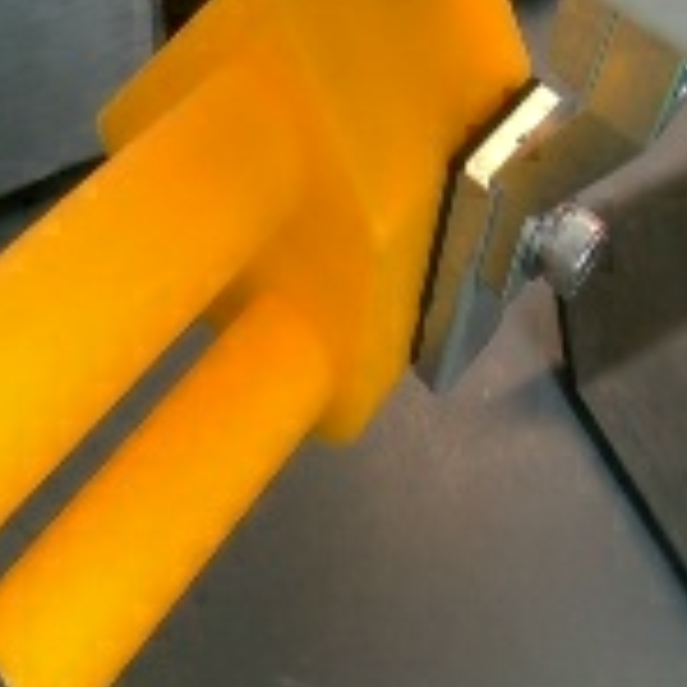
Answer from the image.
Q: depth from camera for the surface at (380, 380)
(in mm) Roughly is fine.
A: In this image, the depth of the surface at (380, 380) is roughly 123 millimeters.
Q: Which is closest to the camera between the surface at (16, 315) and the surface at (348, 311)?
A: Measured from the camera, the closer of the surface at (16, 315) and the surface at (348, 311) is the surface at (16, 315).
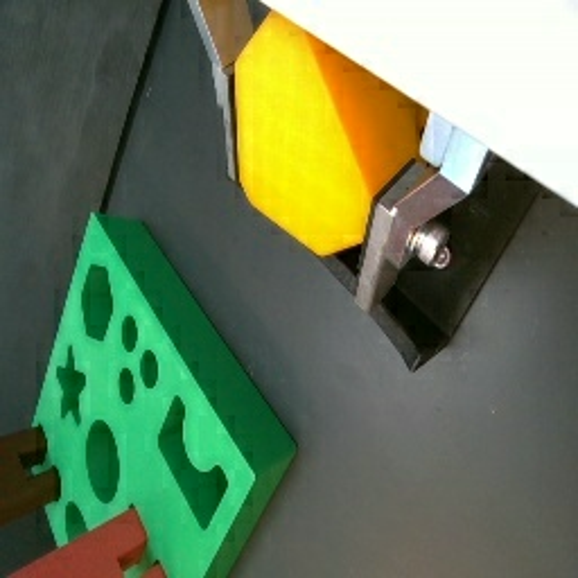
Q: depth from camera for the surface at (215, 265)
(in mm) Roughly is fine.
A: In this image, the depth of the surface at (215, 265) is roughly 295 millimeters.
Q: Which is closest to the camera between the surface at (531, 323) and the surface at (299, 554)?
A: Measured from the camera, the closer of the surface at (531, 323) and the surface at (299, 554) is the surface at (531, 323).
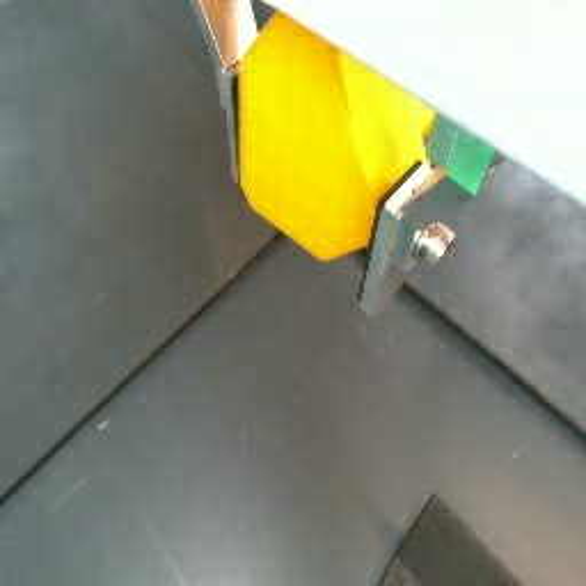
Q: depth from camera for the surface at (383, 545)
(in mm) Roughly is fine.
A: In this image, the depth of the surface at (383, 545) is roughly 236 millimeters.
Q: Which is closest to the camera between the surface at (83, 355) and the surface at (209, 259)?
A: Measured from the camera, the closer of the surface at (83, 355) and the surface at (209, 259) is the surface at (83, 355).
